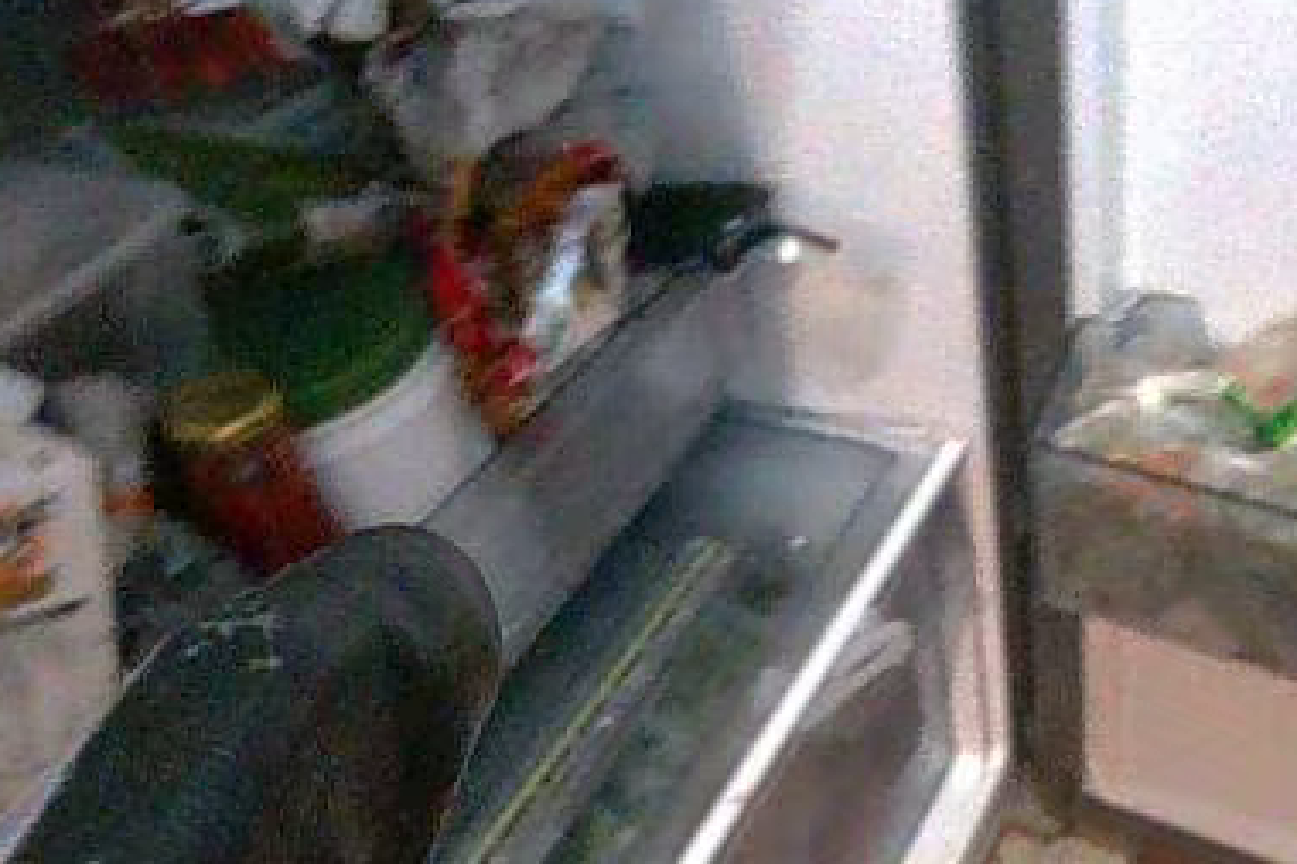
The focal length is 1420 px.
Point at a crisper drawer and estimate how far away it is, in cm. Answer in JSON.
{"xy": [728, 776], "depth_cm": 60.8}
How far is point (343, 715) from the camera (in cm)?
7.4
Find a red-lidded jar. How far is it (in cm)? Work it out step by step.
Pixel: (244, 469)
Edge pixels: (192, 495), (295, 449)
Size in the image = √((295 - 192)² + (495 - 449)²) = 113 px
True size ≈ 3.8 cm
Depth = focal length × true size / size in the image = 1420 × 3.8 / 113 = 47.8 cm
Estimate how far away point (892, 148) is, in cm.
61.8
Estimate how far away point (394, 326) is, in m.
0.55
